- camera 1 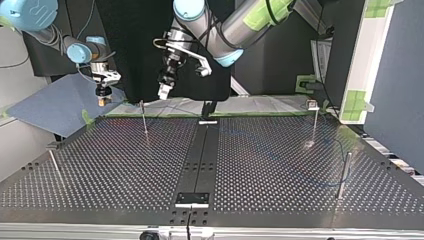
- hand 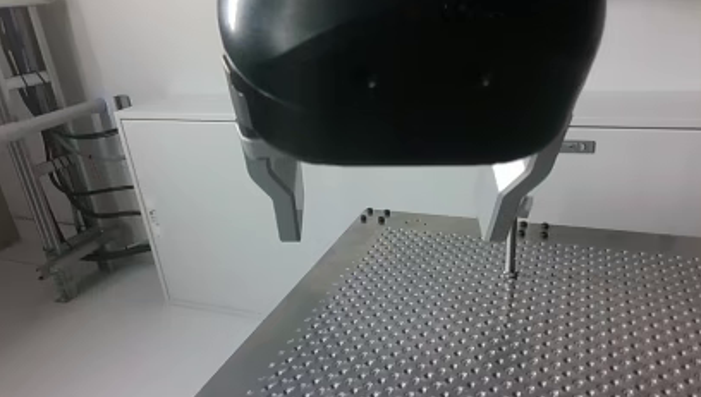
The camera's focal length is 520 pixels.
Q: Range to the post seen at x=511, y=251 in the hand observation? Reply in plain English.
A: Seen from the camera, the post seen at x=511, y=251 in the hand observation lies at a depth of 0.63 m.
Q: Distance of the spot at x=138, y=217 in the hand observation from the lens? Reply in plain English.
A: The spot at x=138, y=217 in the hand observation has a depth from the camera of 2.15 m.
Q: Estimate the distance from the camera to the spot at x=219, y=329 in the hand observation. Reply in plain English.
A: The spot at x=219, y=329 in the hand observation is at a depth of 1.78 m.
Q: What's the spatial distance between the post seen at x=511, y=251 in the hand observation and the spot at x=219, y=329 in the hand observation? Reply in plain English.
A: As the crow flies, the post seen at x=511, y=251 in the hand observation to the spot at x=219, y=329 in the hand observation is 1.38 m.
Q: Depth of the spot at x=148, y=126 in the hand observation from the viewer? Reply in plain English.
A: The range from the camera to the spot at x=148, y=126 in the hand observation is 1.60 m.
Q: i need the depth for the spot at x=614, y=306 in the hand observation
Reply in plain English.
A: By my estimate, the spot at x=614, y=306 in the hand observation is 0.57 m from the camera.
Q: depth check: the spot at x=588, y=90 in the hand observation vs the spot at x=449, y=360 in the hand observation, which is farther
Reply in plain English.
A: Between the spot at x=588, y=90 in the hand observation and the spot at x=449, y=360 in the hand observation, the greater distance from the camera belongs to the spot at x=588, y=90 in the hand observation.
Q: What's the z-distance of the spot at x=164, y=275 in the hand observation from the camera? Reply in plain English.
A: Measured from the camera, the spot at x=164, y=275 in the hand observation is 1.87 m away.
